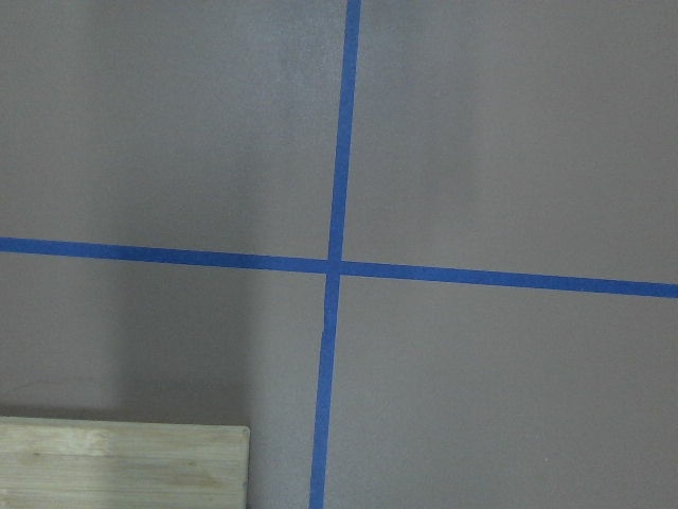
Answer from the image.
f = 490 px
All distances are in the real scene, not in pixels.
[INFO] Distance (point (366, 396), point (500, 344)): 10 centimetres
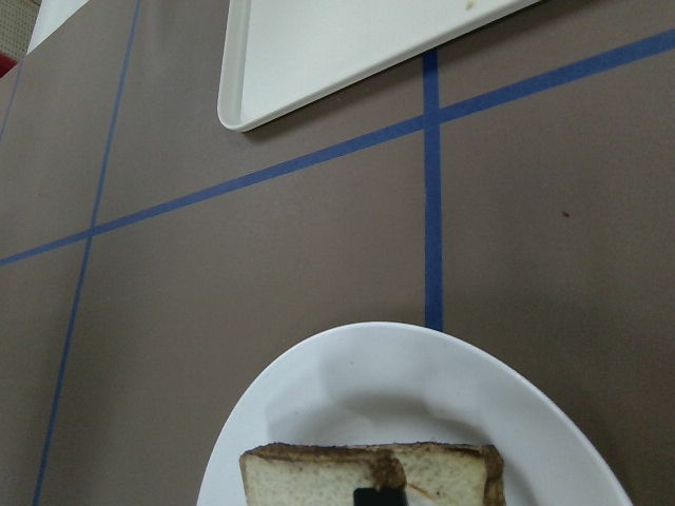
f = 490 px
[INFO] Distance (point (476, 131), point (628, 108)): 7 centimetres
